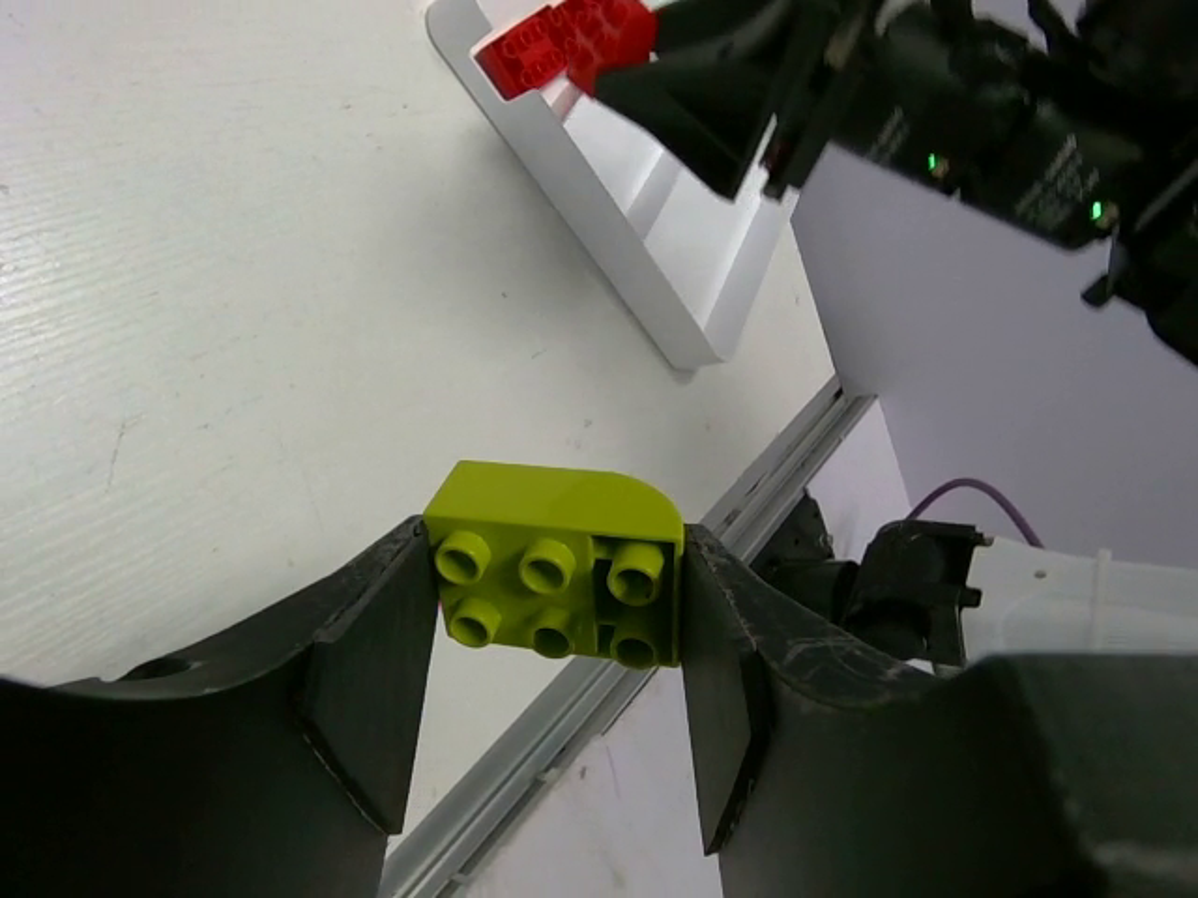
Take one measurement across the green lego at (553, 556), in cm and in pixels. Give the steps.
Real size ≈ 3.5 cm
Opposite edges: (544, 655), (561, 471)
Size in the image = √((561 − 544)² + (655 − 471)²) = 185 px
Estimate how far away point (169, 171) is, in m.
0.272
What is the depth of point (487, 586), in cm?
13.5
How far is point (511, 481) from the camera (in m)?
0.140
